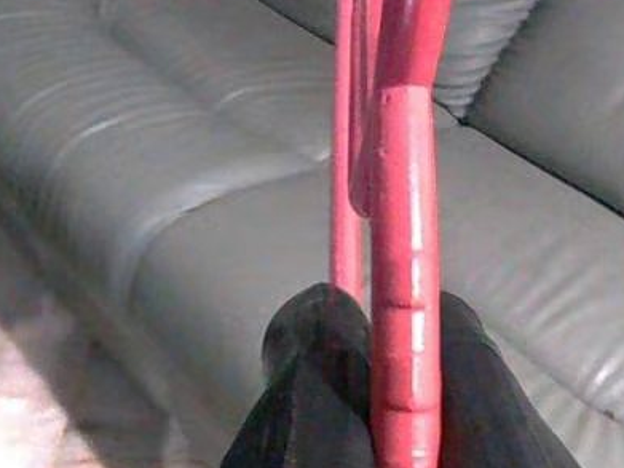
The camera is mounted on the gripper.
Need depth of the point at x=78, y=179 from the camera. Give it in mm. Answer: Roughly 593 millimetres.
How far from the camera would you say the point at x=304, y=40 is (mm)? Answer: Roughly 864 millimetres.
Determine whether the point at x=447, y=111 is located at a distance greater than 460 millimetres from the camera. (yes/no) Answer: Yes.
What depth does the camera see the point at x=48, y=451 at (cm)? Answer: Roughly 79.2 centimetres.
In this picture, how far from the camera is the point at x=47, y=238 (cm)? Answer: Roughly 63.8 centimetres.
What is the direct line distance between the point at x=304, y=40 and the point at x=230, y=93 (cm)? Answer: Roughly 18.0 centimetres.
